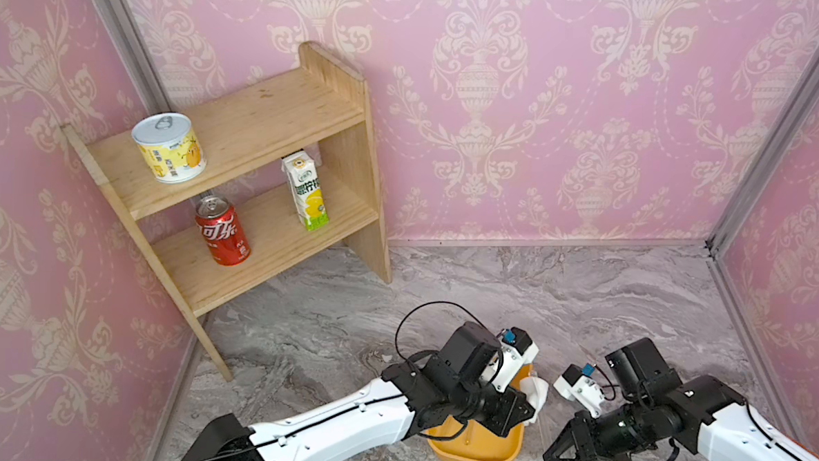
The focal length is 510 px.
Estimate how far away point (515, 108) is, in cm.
98.9
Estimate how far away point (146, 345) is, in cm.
94.9
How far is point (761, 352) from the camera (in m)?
1.095
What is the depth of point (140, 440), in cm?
94.3
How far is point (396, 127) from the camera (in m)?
1.030
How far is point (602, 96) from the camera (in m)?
0.968
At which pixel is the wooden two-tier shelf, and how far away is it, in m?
(143, 162), 0.696 m
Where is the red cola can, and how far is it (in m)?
(227, 238), 0.847 m
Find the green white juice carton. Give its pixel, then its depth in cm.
(300, 170), 86.5 cm
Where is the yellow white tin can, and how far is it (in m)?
(170, 145), 0.673 m
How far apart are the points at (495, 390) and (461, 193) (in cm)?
56.0
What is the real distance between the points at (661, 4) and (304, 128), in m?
0.616
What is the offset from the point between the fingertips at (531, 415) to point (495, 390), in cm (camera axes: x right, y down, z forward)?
-6.3, -5.4, -7.5
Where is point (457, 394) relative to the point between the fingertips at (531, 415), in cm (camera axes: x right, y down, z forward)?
-11.8, -5.8, -12.6
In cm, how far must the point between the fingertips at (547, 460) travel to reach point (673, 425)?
23.3
